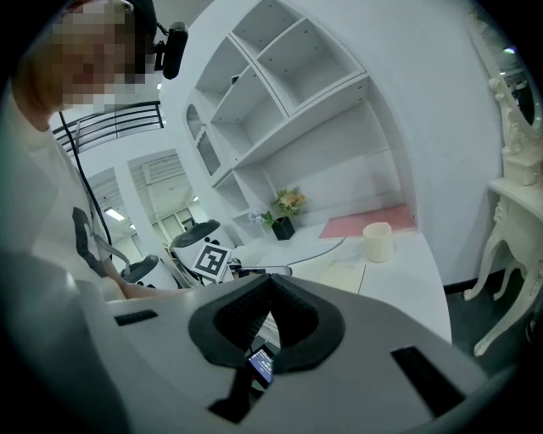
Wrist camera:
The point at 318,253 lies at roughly 486 mm from the camera.
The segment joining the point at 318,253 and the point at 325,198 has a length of 325 mm.
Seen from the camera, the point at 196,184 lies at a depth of 1564 mm.
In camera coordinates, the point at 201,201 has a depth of 1682 mm.
